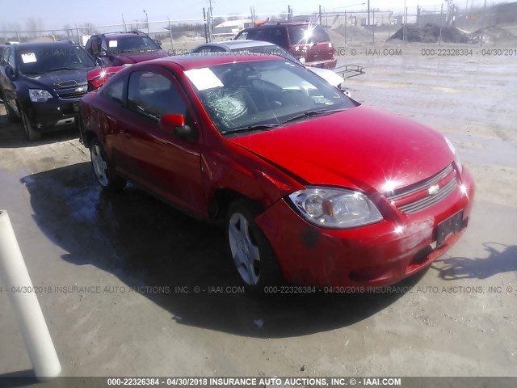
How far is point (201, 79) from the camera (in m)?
4.035
